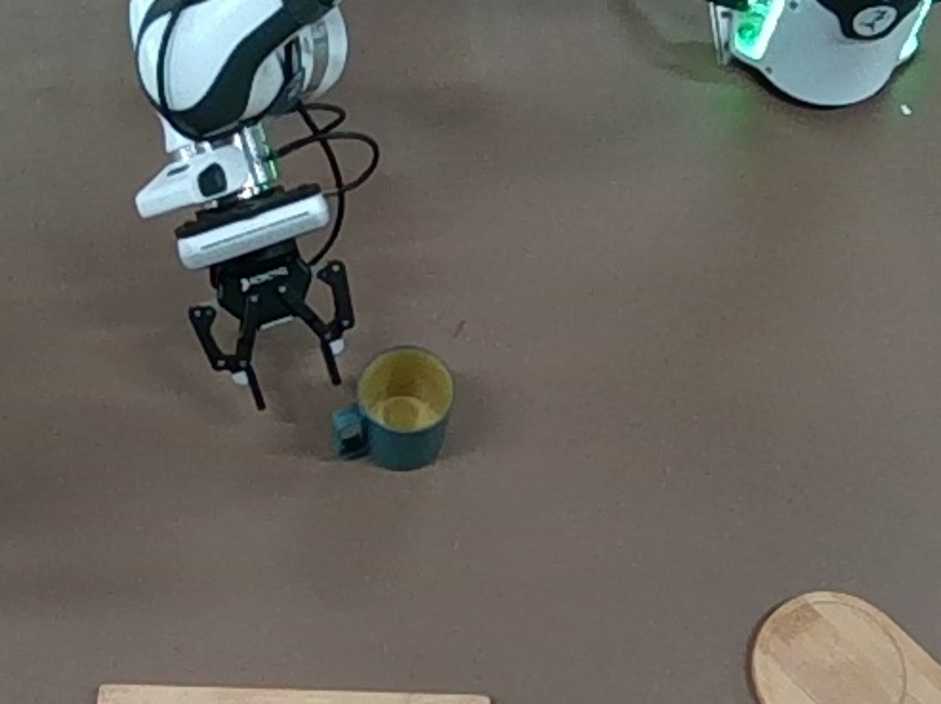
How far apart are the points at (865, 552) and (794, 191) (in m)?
0.372
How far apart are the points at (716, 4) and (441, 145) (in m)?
0.342
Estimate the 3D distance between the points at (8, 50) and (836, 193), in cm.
85.7
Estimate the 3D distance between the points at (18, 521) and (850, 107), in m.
0.917
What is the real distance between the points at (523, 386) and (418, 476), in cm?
13.5
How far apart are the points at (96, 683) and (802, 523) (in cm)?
63.7
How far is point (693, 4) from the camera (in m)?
1.323
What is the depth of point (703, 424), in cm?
115.8
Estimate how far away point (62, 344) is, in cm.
119.7
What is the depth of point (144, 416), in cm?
117.1
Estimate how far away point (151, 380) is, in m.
1.184
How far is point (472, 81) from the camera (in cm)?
128.5
